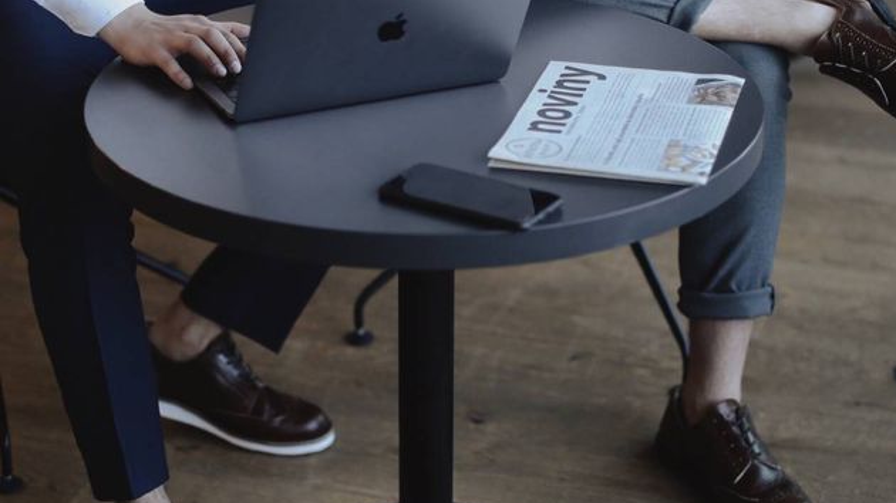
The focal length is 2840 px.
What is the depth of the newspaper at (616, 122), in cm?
295.9
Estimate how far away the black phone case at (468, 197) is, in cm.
280.5
